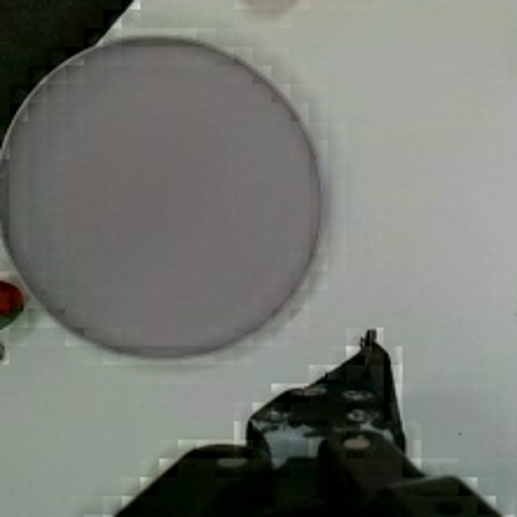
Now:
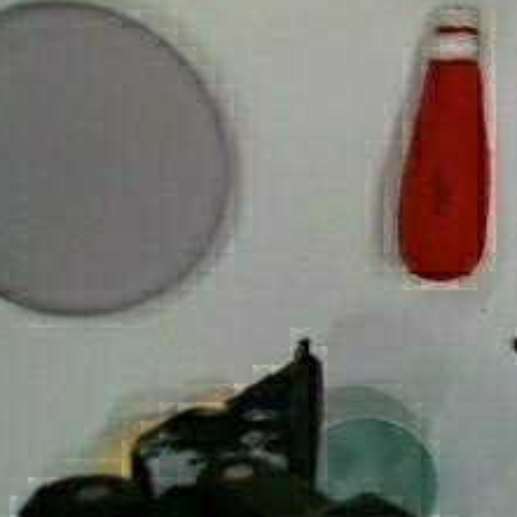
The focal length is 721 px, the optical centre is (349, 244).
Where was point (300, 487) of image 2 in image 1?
on the gripper
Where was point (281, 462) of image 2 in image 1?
on the gripper
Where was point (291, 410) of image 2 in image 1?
on the gripper
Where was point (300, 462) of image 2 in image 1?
on the gripper
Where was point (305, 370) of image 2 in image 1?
on the gripper
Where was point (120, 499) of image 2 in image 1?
on the gripper
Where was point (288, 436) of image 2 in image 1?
on the gripper
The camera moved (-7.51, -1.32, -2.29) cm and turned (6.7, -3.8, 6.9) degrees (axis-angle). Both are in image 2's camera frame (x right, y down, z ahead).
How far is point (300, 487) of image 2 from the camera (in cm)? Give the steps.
In image 1: it moves with the camera, so can't triangulate
Estimated depth ~ 9.9 cm
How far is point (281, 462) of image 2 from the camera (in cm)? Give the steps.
In image 1: it moves with the camera, so can't triangulate
Estimated depth ~ 10.9 cm
